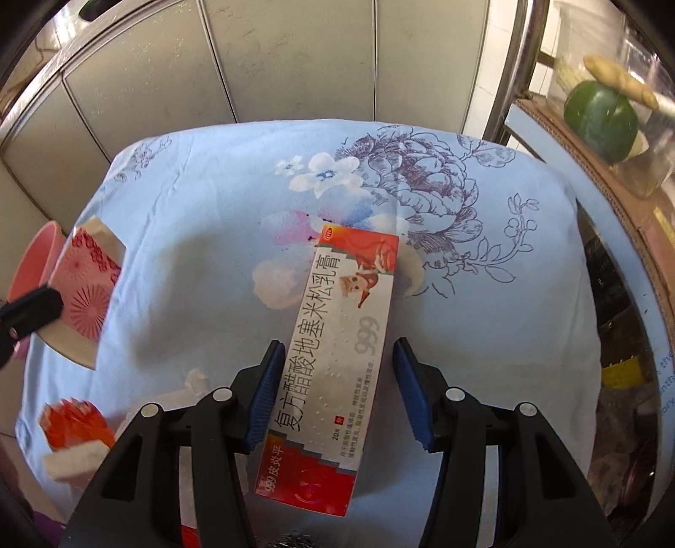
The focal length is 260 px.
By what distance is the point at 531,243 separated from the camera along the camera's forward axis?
0.471 ft

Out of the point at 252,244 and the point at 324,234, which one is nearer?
the point at 324,234

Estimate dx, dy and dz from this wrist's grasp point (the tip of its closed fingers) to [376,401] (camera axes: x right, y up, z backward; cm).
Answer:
(1.7, -2.3, 1.4)

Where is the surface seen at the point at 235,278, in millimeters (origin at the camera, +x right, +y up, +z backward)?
(-62, 0, -149)

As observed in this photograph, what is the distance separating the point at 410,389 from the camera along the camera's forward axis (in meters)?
0.090

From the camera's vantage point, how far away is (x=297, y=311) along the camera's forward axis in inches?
5.44

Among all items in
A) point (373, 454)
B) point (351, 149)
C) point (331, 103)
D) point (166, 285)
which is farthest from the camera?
point (331, 103)

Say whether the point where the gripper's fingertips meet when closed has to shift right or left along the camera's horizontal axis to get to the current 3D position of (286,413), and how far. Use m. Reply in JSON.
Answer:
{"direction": "left", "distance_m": 0.022}

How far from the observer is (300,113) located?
1.992 ft

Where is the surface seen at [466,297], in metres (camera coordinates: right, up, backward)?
(0.073, -0.011, -0.135)

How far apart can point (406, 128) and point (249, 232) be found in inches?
5.72

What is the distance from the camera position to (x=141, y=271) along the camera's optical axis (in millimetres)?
156

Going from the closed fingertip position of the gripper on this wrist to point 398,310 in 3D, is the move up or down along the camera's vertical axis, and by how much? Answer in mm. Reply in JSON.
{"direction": "up", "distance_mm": 19}

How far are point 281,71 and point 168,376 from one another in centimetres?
67.4

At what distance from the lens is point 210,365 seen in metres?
0.126

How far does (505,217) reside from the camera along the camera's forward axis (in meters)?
0.156

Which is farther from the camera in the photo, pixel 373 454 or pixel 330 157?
pixel 330 157

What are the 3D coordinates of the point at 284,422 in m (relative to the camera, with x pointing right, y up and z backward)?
(-0.022, -0.059, -0.092)

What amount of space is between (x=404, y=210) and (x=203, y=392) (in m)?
0.166

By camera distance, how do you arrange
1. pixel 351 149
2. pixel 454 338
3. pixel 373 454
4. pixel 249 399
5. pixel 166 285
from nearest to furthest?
pixel 249 399, pixel 373 454, pixel 454 338, pixel 166 285, pixel 351 149

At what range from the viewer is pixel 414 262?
147mm

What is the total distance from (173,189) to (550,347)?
31.4 cm

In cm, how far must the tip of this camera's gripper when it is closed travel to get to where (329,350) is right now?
2.6

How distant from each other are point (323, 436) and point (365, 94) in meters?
0.785

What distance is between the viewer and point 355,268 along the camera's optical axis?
0.120 metres

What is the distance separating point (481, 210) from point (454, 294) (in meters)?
0.072
